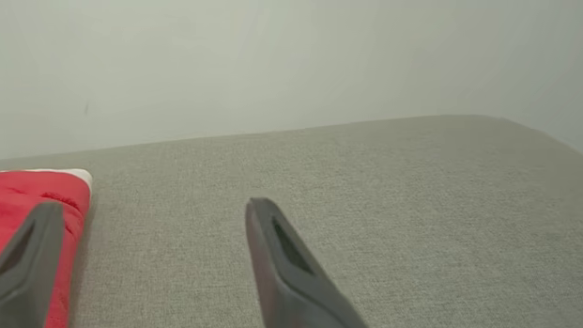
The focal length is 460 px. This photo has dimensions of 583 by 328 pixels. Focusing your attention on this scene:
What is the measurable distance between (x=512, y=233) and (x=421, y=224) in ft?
0.178

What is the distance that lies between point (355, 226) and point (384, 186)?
66 millimetres

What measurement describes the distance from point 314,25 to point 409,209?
347 millimetres

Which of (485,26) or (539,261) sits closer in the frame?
(539,261)

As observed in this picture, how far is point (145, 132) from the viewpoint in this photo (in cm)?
63.5

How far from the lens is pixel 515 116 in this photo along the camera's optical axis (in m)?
0.728

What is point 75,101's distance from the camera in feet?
1.961

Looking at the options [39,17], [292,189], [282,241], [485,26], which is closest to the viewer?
[282,241]

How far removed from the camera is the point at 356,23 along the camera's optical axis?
0.635 meters

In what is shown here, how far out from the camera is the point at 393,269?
293mm

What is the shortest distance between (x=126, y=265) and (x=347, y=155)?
233mm

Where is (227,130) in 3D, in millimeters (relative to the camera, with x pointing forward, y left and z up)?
(657, 90, 49)

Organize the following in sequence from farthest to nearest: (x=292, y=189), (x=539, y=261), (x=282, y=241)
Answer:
(x=292, y=189), (x=539, y=261), (x=282, y=241)

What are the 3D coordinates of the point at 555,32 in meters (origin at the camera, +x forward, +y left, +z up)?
(0.687, -0.325, 0.164)

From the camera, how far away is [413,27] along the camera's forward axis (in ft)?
2.139

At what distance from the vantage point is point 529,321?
26.5cm

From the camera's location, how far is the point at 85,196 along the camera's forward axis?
0.309m

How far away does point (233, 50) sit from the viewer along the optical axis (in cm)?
61.6

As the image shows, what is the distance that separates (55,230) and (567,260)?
309mm

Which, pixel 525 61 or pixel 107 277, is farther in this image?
pixel 525 61

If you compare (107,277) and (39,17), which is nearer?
(107,277)

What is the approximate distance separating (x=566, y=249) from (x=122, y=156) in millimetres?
355

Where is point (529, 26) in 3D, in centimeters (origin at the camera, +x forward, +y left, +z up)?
(68.0, -29.2, 17.1)
